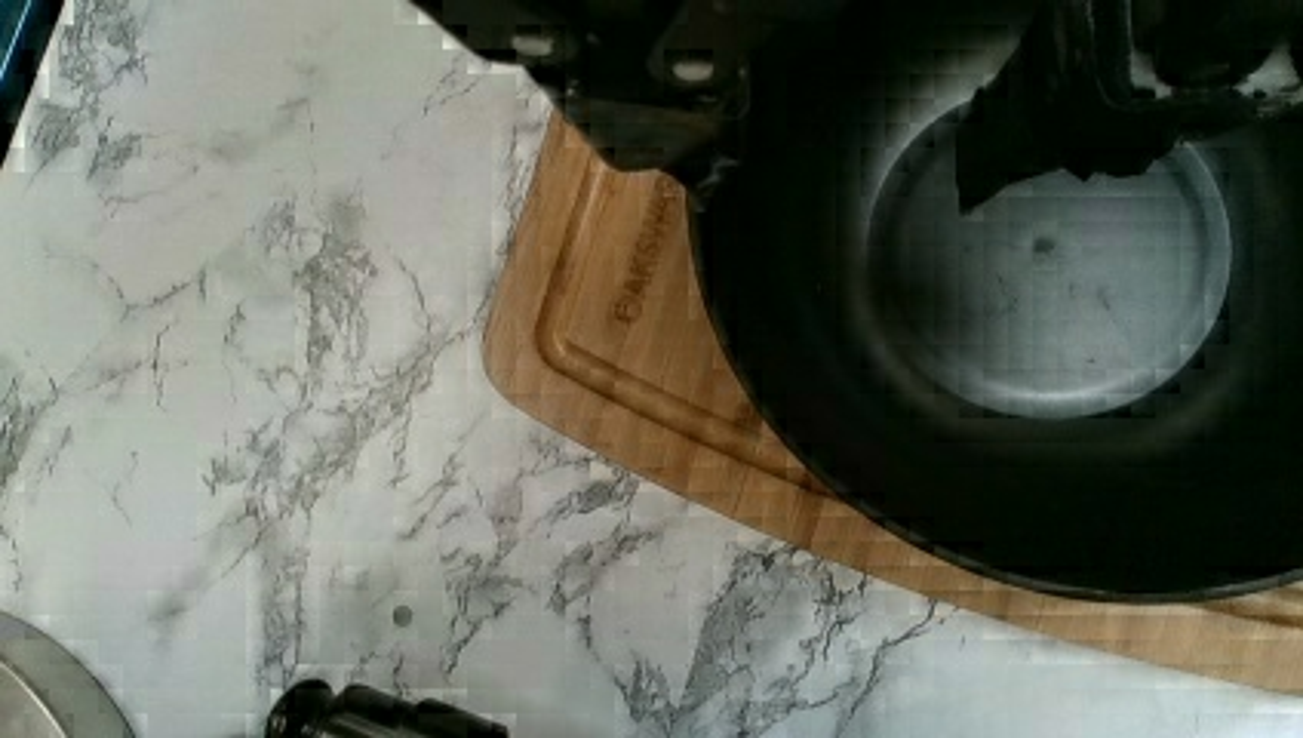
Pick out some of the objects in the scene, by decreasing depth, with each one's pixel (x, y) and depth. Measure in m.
round metal lid: [44, 690], 0.298 m
wooden cutting board: [597, 330], 0.273 m
round metal lid: [1061, 296], 0.250 m
black frying pan: [1064, 395], 0.246 m

